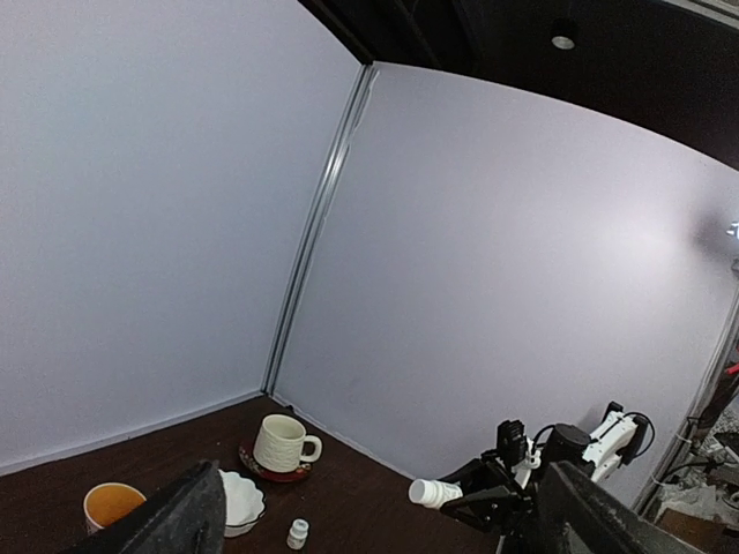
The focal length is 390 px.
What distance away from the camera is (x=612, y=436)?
0.557 m

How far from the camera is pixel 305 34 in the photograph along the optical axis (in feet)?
2.357

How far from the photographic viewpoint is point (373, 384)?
3.136 ft

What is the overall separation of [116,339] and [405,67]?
3.028ft

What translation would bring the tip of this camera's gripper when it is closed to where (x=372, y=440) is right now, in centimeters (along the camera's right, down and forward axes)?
(-2.1, 34.0, 86.3)

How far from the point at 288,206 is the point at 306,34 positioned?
41.2 centimetres

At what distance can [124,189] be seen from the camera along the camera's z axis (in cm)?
51.6

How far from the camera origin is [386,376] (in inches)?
37.05

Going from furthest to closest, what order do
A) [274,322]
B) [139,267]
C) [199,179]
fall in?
1. [274,322]
2. [199,179]
3. [139,267]

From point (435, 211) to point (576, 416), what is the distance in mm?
567

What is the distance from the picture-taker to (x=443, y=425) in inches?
34.60

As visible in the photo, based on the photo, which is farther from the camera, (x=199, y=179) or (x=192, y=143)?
(x=199, y=179)

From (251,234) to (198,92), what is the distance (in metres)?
0.345

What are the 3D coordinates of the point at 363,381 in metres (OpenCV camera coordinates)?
(-0.043, 0.236, 0.967)

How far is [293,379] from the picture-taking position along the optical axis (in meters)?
1.057

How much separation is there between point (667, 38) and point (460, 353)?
2503mm

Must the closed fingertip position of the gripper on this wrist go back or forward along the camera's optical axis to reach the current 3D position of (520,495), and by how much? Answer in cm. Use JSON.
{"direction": "forward", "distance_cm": 30.1}

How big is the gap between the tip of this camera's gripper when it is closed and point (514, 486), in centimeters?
39.6

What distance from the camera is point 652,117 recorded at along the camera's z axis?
8.062 ft

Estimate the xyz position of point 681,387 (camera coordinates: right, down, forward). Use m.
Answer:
(0.654, 0.214, 0.650)

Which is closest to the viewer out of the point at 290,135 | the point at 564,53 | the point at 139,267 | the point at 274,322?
the point at 139,267

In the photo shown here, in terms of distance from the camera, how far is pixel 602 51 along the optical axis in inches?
84.17

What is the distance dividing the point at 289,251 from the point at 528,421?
712 millimetres

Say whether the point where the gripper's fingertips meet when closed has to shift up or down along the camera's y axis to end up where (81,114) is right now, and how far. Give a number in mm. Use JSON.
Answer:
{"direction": "up", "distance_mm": 299}

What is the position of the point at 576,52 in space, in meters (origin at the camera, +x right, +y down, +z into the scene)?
(1.484, -1.781, 2.308)

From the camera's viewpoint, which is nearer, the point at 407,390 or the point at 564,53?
the point at 407,390

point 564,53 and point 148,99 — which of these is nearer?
point 148,99
